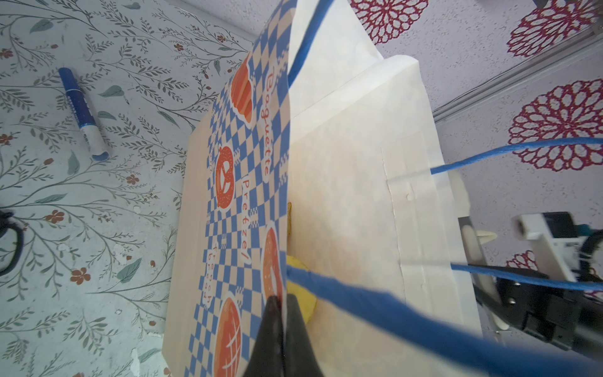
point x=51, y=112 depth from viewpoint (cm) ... 28.4
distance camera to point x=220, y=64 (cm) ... 42.5
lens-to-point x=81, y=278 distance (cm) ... 26.0
